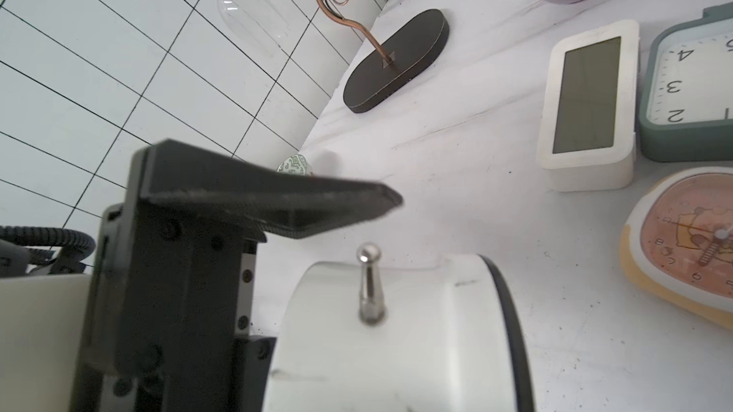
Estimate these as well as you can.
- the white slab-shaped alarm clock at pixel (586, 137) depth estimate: 0.281 m.
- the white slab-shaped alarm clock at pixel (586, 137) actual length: 0.144 m.
